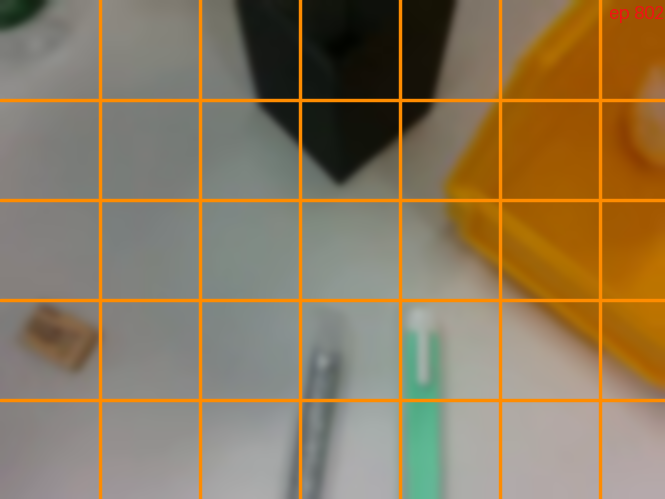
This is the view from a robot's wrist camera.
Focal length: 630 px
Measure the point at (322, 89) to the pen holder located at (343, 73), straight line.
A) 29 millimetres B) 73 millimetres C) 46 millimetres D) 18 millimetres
D

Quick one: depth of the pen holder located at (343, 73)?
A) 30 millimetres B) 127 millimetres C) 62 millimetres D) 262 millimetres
D

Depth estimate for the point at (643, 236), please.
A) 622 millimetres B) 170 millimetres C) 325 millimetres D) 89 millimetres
C

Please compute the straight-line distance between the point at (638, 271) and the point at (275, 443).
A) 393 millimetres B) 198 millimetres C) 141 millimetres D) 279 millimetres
B

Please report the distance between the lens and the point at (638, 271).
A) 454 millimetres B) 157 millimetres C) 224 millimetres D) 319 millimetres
D

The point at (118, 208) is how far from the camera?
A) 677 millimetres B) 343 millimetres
B

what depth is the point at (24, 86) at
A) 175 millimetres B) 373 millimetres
B

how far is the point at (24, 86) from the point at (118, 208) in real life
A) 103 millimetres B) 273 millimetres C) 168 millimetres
A

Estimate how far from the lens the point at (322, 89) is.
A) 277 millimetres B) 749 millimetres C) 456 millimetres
A

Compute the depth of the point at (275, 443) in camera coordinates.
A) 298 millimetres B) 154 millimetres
A

